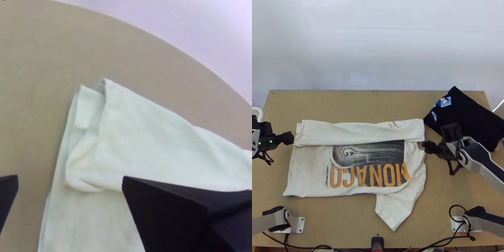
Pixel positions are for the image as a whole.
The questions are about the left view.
pixel (3, 97) distance to camera (centimeters)	18
measured depth of pixel (37, 27) (centimeters)	25
pixel (10, 172) distance to camera (centimeters)	16
pixel (36, 5) depth (from camera) (centimeters)	27
pixel (57, 119) distance to camera (centimeters)	21
distance from pixel (3, 97) to pixel (21, 130) (centimeters)	5
pixel (21, 130) depth (centimeters)	18
